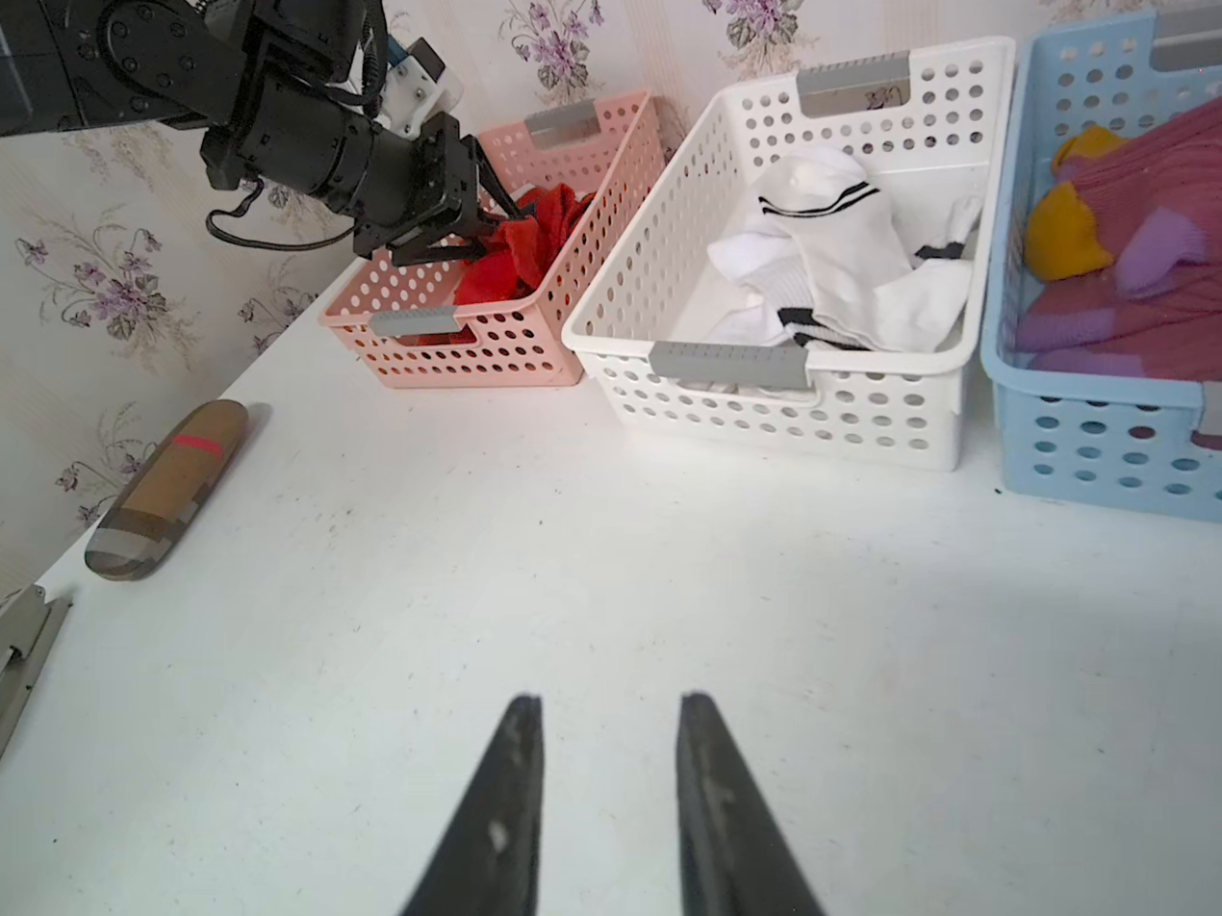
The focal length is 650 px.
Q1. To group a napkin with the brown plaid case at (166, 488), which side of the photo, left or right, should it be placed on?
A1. left

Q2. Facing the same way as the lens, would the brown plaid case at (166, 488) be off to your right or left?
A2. left

